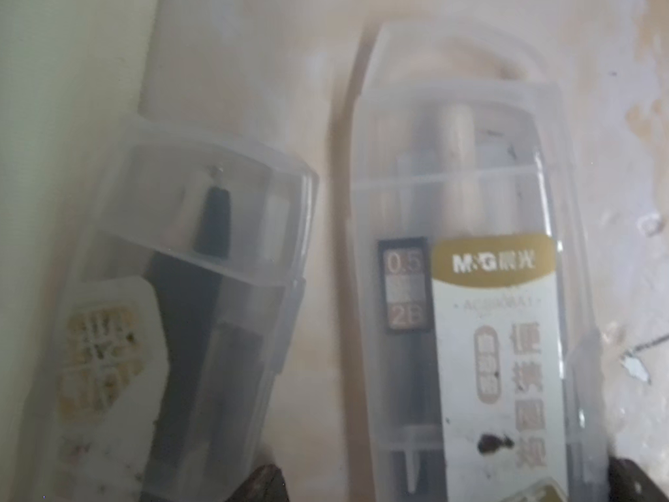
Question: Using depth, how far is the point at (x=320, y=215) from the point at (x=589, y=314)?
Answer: About 6.2 cm apart.

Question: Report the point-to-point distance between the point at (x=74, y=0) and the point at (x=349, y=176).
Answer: Best guess: 6.2 cm.

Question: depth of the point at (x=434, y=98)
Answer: Somewhere near 8.8 cm.

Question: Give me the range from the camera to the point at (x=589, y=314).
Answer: 8.4 cm from the camera.

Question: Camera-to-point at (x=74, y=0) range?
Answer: The depth is 10.0 cm.

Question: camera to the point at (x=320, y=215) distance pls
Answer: Somewhere near 9.9 cm.

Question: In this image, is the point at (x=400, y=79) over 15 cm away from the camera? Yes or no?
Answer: No.

